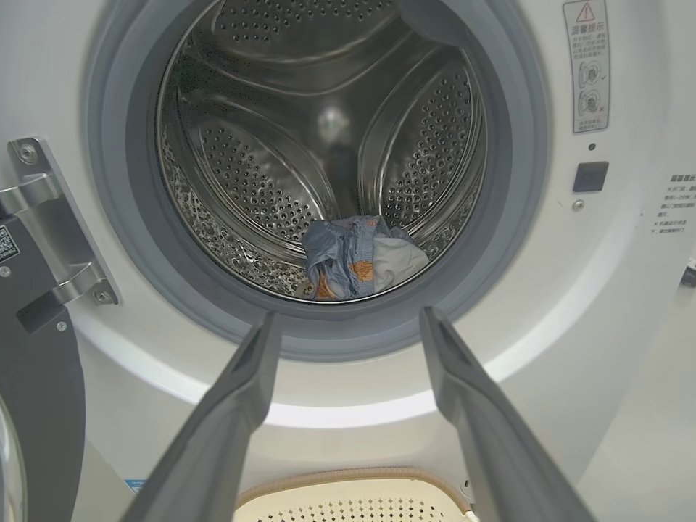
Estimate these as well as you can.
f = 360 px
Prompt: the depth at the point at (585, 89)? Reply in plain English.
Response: The point at (585, 89) sits about 0.231 metres away.

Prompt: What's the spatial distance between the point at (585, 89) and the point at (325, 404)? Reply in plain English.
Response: I get 0.359 metres.

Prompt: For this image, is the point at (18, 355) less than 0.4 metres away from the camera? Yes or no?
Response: yes

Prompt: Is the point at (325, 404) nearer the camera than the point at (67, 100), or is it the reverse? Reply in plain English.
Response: Going with the point at (67, 100).

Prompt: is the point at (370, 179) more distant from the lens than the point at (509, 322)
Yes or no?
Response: yes

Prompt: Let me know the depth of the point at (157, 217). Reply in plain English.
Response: Around 0.305 metres.

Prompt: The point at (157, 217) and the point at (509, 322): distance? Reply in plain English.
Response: approx 0.326 metres

